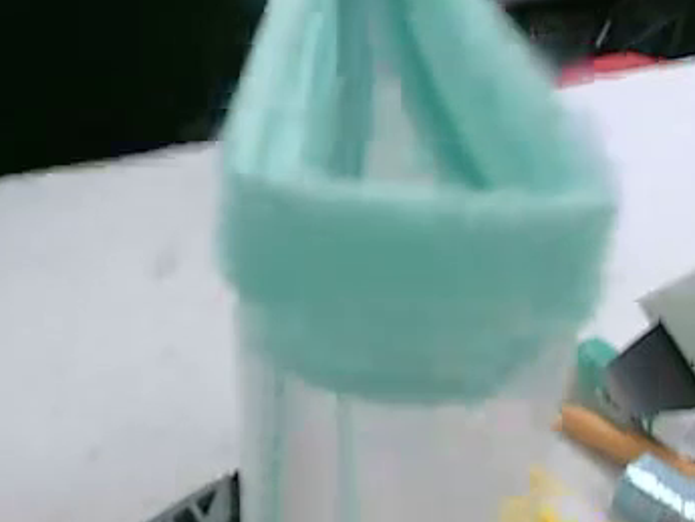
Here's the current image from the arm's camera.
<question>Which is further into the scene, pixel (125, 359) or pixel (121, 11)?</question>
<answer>Pixel (121, 11) sits farther back.</answer>
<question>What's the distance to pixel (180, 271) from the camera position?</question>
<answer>It's about 0.431 metres away.</answer>
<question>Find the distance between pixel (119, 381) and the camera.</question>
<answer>The camera is 0.367 metres from pixel (119, 381).</answer>
